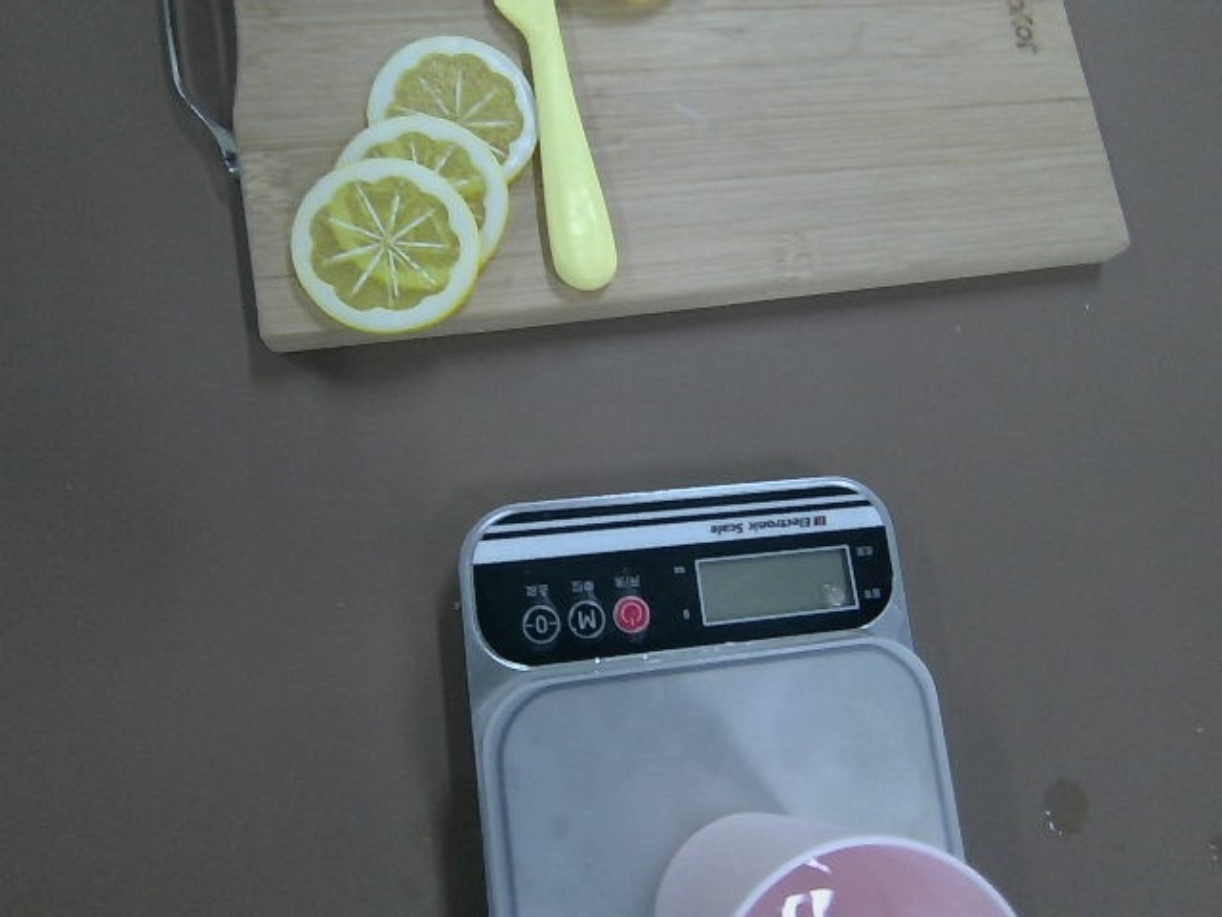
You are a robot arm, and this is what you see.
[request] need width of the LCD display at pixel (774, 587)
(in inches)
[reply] Around 0.9 inches.
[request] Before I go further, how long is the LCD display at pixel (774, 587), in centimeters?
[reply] Around 5.3 centimeters.
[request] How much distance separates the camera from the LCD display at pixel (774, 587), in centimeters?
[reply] Around 29.2 centimeters.
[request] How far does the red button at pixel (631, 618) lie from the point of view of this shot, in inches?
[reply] Around 11.0 inches.
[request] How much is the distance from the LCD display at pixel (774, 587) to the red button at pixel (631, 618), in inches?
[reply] Around 1.9 inches.
